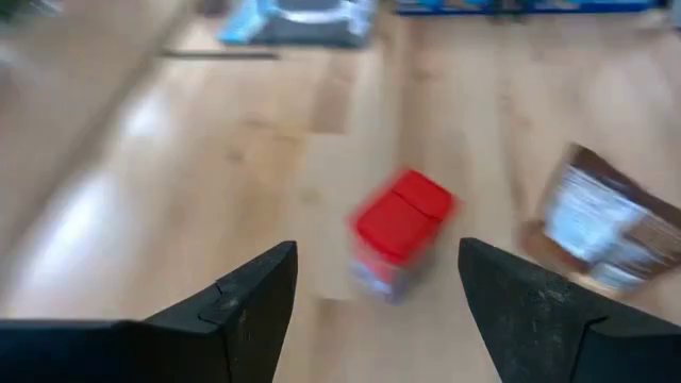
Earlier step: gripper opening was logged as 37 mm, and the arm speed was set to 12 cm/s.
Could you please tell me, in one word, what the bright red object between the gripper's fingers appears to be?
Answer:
Box
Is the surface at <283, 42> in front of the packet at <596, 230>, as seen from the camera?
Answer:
No
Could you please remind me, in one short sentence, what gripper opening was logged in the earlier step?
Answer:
The gripper opening was logged as 37 mm.
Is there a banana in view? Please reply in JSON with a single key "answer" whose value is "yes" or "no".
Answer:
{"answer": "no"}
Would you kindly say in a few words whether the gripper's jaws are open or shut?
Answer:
They are open.
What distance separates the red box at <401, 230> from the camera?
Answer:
21.5 cm
